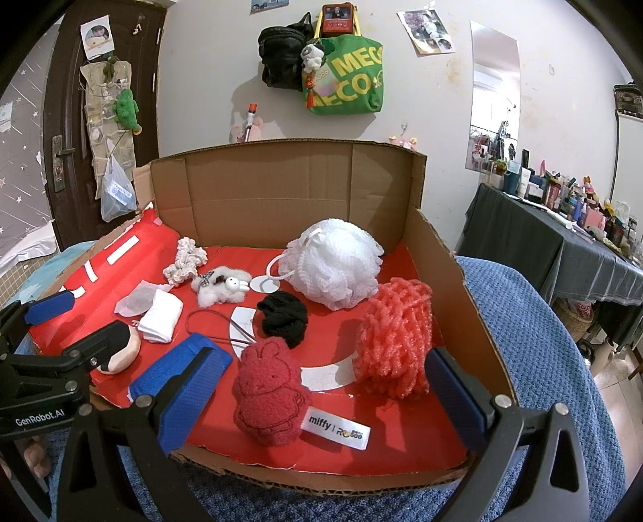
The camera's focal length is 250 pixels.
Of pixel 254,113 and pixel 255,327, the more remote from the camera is pixel 254,113.
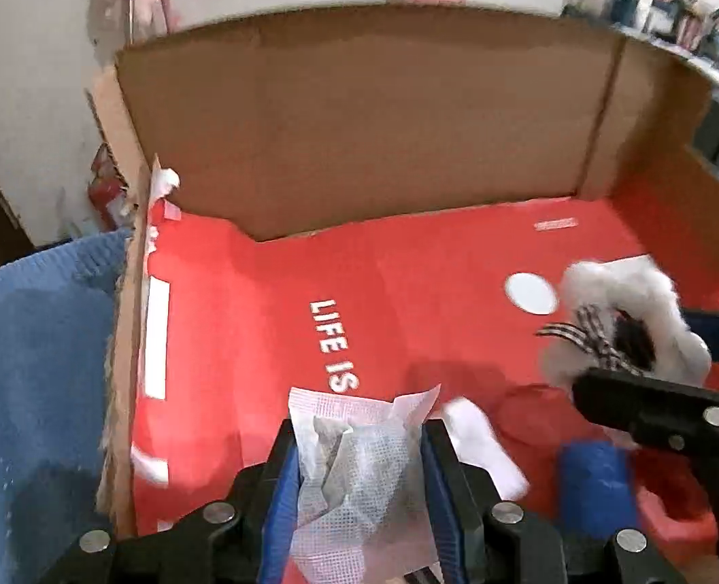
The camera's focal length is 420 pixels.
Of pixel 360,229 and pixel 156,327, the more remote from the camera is pixel 360,229.
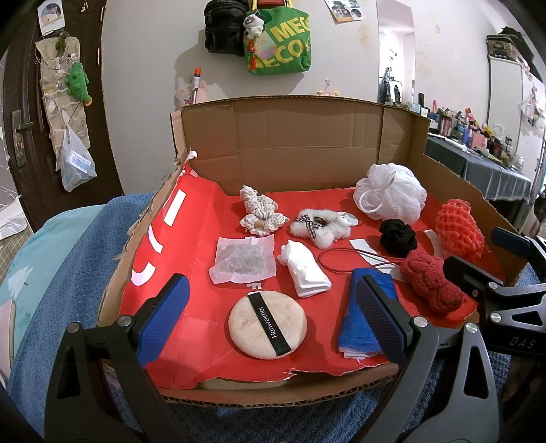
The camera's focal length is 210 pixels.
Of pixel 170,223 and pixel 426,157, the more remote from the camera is pixel 426,157.
